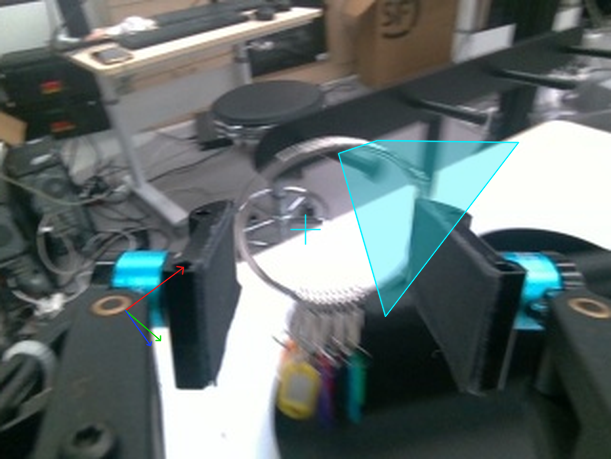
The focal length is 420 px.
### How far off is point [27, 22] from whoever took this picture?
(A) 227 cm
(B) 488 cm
A

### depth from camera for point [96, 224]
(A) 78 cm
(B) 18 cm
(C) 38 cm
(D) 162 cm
D

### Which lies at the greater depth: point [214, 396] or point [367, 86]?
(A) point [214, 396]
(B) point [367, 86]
B

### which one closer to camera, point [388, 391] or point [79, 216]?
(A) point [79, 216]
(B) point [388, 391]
B

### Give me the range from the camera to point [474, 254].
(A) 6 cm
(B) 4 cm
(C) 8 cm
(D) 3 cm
C

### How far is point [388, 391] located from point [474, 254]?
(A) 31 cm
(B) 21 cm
B

